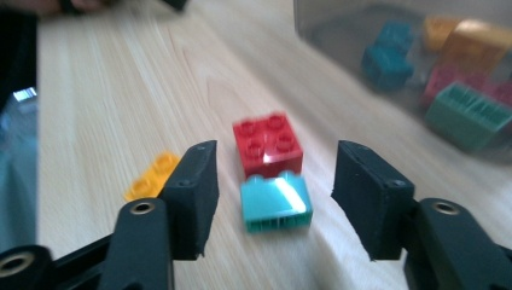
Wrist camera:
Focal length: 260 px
- Give your best guess for how wide the teal brick at pixel (277, 202) is.
- 31 mm
- depth of the teal brick at pixel (277, 202)
- 121 mm
